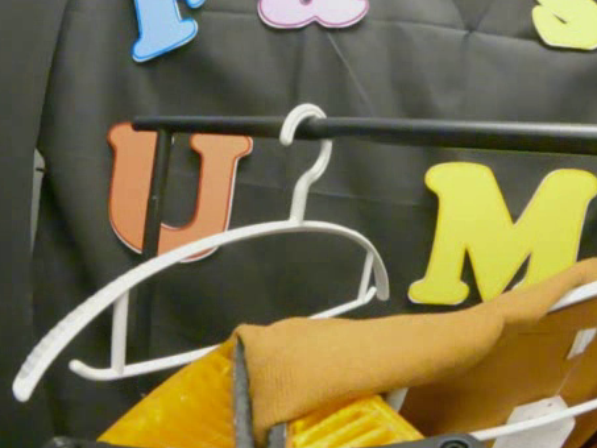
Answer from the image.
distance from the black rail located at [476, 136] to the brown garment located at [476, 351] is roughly 12.5 cm
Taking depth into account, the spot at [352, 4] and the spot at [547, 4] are 38.5 cm apart.
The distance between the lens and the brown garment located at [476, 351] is 13.4 cm.
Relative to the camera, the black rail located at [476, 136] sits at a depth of 20.1 cm.
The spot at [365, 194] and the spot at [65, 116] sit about 60.9 cm from each other.
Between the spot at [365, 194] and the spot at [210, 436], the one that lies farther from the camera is the spot at [365, 194].
